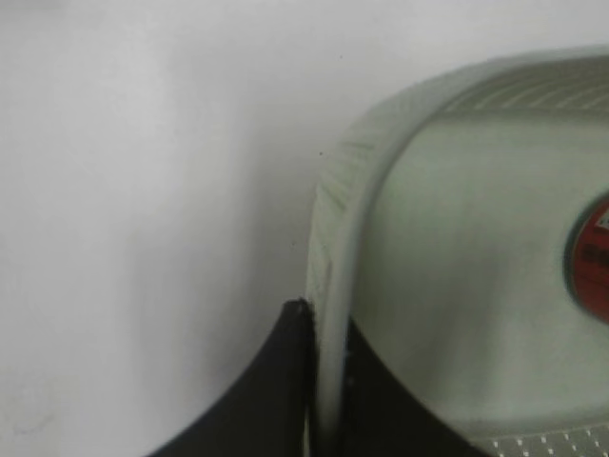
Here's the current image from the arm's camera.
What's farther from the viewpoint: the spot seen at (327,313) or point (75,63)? point (75,63)
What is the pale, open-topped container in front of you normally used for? Holding and storing things
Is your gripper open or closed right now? It looks mostly closed, with its dark fingers on either side of the container's rim.
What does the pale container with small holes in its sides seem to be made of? It seems to be made of plastic.
